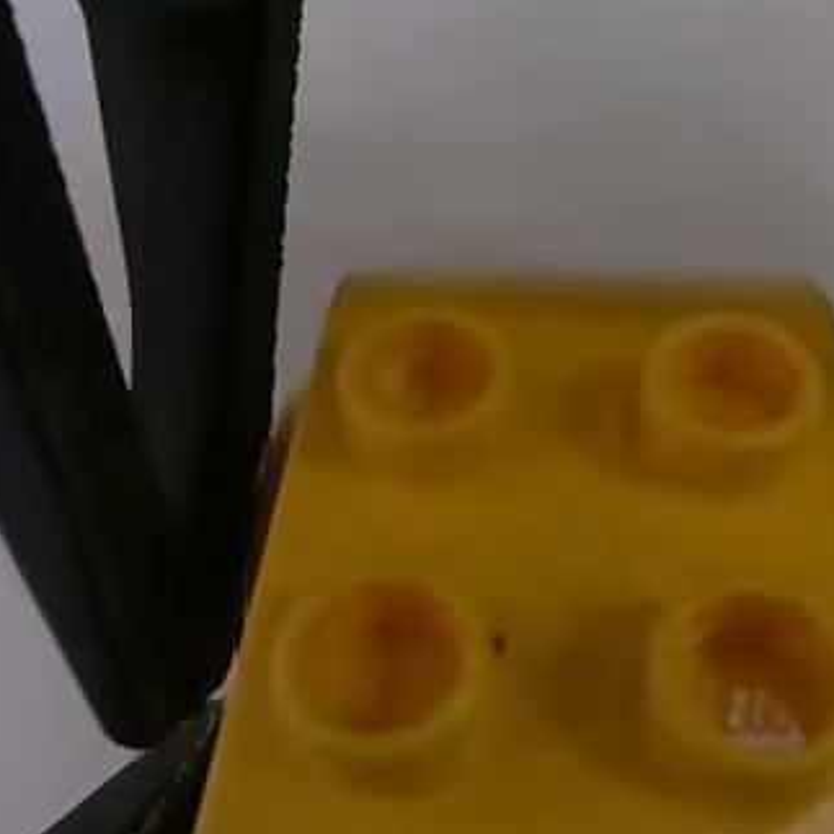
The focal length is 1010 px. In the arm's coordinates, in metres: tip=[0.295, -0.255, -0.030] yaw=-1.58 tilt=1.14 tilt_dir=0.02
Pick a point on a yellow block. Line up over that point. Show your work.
Yellow block: at (556, 520)
Going straight down, the gripper lands at: (543, 765)
Error right in the picture ≈ 0.004 m
Error up in the picture ≈ -0.002 m
Picture right, in the arm's axes = (cos(yaw), sin(yaw)) = (cos(-1.58), sin(-1.58)) = (-0.009, -1.000)
Picture up, in the arm's axes = (-sin(yaw), cos(yaw)) = (1.000, -0.009)
Move = error right × picture right + error up × picture up = 0.004 × (-0.009, -1.000) + (-0.002) × (1.000, -0.009) = (-0.002, -0.004) m
New position = tip + move = (0.295, -0.255) + (-0.002, -0.004) = (0.293, -0.259) m
Length of the move = √((-0.002)² + (-0.004)²) = 0.004 m
Lined up already (within 0.02 m)? 0.004 < 0.02, so yes
